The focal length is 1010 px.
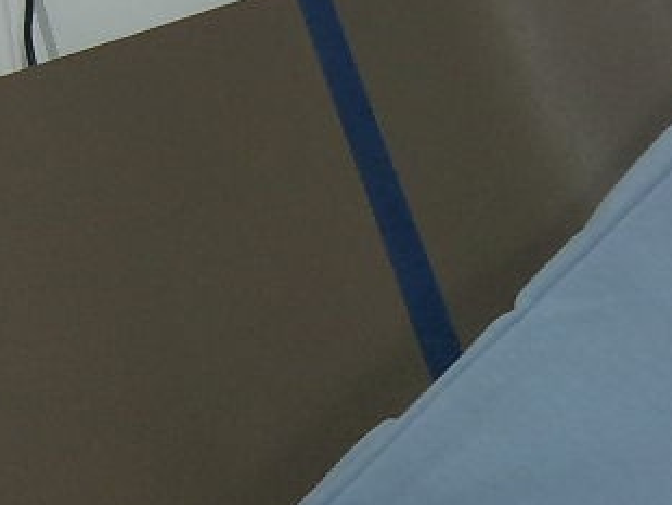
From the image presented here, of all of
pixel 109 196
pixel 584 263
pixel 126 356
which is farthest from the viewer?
pixel 109 196

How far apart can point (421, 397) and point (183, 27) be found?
15.3 cm

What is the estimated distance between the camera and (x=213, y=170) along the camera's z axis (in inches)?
11.91

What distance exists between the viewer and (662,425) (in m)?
0.234

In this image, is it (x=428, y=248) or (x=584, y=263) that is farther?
(x=428, y=248)

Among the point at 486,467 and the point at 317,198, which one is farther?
the point at 317,198

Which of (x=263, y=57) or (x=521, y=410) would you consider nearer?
(x=521, y=410)

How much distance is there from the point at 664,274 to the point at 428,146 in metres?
0.079

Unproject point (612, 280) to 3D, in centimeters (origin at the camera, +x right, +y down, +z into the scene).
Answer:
(6.9, 0.7, 25.2)

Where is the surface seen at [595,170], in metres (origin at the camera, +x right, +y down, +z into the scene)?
(0.073, -0.023, 0.285)

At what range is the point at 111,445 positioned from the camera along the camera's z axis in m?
0.270

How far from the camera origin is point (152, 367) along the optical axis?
27.8 cm

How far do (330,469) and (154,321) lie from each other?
67 millimetres

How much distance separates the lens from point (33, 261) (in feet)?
0.977

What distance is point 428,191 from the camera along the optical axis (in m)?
0.289

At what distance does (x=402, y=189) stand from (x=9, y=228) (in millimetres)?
119

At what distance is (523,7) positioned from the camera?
0.310 meters

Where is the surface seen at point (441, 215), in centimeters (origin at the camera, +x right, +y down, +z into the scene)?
(3.0, -1.0, 28.5)

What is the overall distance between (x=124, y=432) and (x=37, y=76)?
0.125m

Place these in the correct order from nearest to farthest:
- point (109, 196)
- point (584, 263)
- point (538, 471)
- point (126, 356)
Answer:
point (538, 471)
point (584, 263)
point (126, 356)
point (109, 196)

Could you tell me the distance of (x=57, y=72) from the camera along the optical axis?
0.326m

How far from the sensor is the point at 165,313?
0.285 metres

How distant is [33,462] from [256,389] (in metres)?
0.064
